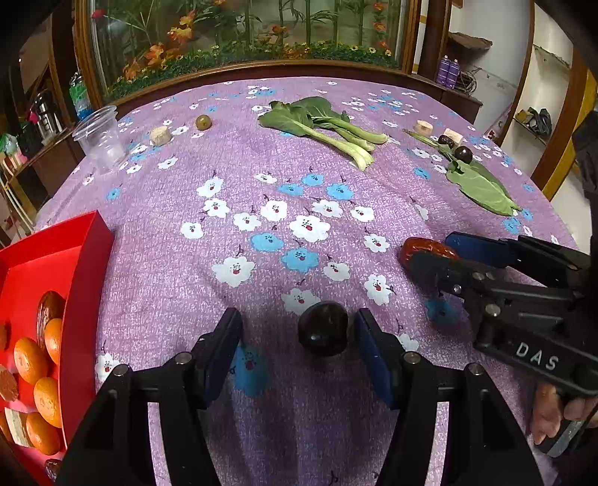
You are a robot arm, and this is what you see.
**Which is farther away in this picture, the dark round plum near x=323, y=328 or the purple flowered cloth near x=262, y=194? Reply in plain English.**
When the dark round plum near x=323, y=328 and the purple flowered cloth near x=262, y=194 are compared by camera distance, the farther is the purple flowered cloth.

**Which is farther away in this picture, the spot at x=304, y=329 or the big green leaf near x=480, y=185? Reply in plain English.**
When the spot at x=304, y=329 and the big green leaf near x=480, y=185 are compared by camera distance, the farther is the big green leaf near x=480, y=185.

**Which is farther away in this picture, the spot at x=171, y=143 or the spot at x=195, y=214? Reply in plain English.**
When the spot at x=171, y=143 and the spot at x=195, y=214 are compared by camera distance, the farther is the spot at x=171, y=143.

